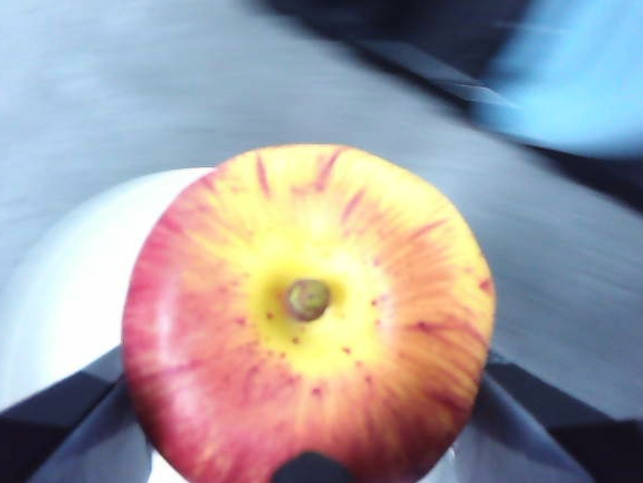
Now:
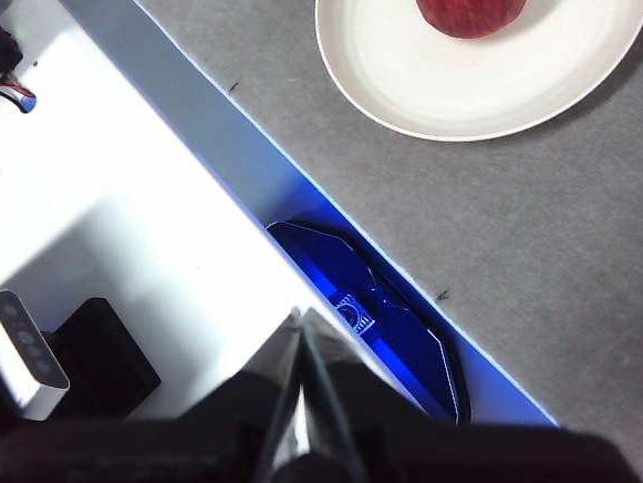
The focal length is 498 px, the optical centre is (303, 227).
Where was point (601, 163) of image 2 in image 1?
out of view
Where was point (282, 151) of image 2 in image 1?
out of view
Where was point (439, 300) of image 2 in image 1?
out of view
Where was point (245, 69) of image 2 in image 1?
out of view
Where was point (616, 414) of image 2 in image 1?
out of view
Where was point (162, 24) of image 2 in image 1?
out of view
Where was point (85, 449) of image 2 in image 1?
on the gripper
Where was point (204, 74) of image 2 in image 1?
out of view
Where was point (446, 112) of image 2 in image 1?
out of view
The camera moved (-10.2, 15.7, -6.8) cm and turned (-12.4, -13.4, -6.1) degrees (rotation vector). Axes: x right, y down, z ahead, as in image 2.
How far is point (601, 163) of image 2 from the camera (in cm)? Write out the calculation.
In image 1: out of view, so can't triangulate
Depth ≈ 29.5 cm
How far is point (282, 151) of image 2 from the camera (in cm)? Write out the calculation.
In image 1: out of view, so can't triangulate
Depth ≈ 36.1 cm
